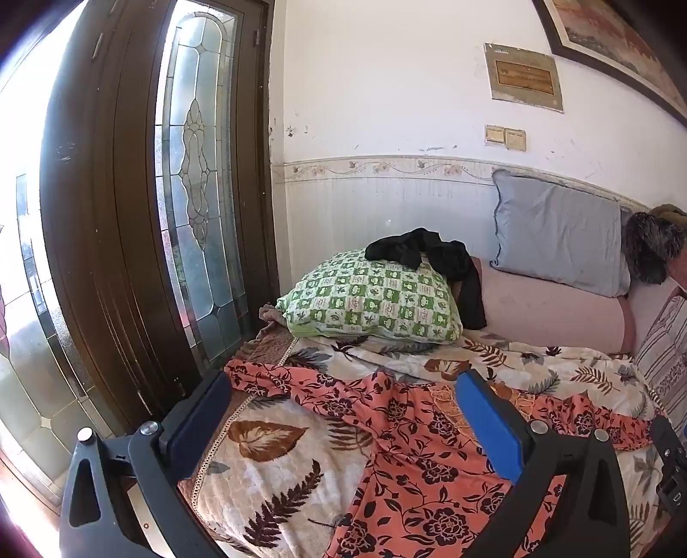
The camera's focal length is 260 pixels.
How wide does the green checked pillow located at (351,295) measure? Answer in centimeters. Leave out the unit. 22.0
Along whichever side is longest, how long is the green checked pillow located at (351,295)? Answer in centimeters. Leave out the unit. 48.1
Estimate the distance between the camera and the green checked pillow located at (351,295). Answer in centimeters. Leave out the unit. 71.6
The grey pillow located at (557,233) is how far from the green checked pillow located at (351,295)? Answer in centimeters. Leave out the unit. 75.6
